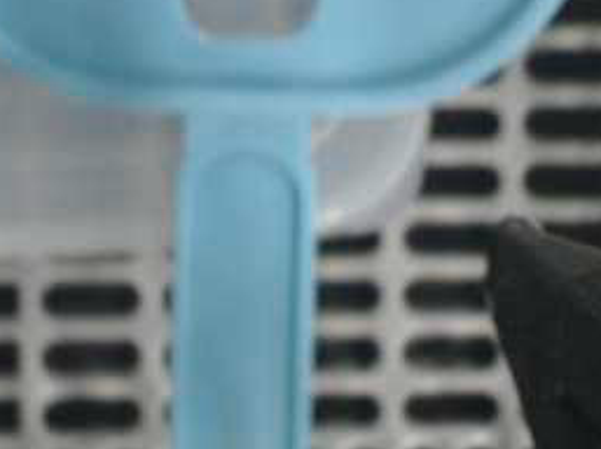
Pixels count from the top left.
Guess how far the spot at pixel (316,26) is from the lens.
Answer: 27.6 cm
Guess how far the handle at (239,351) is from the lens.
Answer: 27.7 cm
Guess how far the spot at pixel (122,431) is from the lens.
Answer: 36.4 cm
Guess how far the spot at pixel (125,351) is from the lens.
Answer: 36.7 cm
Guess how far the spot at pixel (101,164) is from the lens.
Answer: 28.0 cm
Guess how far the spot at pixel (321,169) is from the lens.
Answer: 28.2 cm
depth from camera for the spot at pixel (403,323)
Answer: 36.4 cm
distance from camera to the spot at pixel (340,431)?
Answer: 36.9 cm
